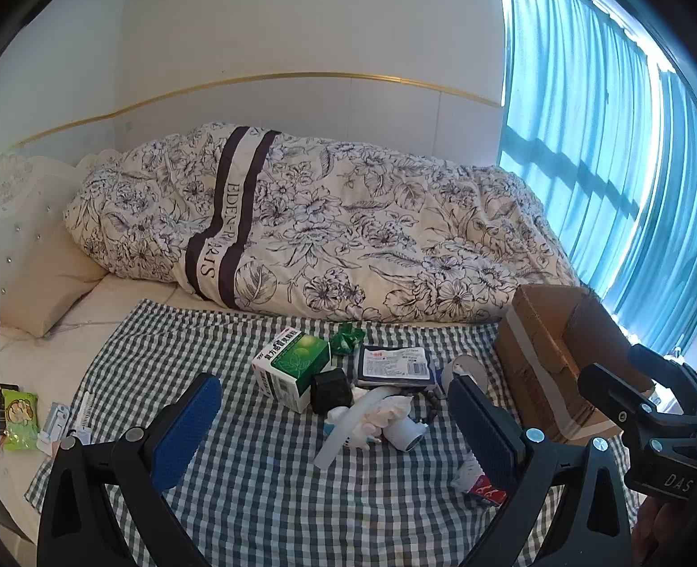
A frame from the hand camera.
Please report the distance between the lens and the point at column 431, row 198. In inches, please. A rough figure will do. Return JSON.
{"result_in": 28}
depth check: the point at column 391, row 498 beyond the point at column 232, row 430? Return JSON.
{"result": false}
Let me know the depth of the point at column 189, row 250. In inches, please. A rough figure will do. Return JSON.
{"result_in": 20}
What's the distance from my viewpoint to the point at column 404, row 115 in inches? A rough figure will do. Return JSON.
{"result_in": 41}
How far from the point at column 327, row 386 is the point at column 232, row 430 in inches? A rough figure will do. Return JSON.
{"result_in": 6}
When you look at this photo, can you tell me which of the two, the point at column 327, row 386 or the point at column 371, row 237, is positioned farther away from the camera that took it? Return JSON.
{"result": "point at column 371, row 237"}
I'd like to know the distance between the point at column 431, row 198 and the point at column 391, row 498. In inches, please. A rough figure will do. Return JSON.
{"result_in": 27}
Could you work out the distance between the point at column 404, row 115 and the point at column 189, row 250 in inches? A rough figure will do. Return JSON.
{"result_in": 41}
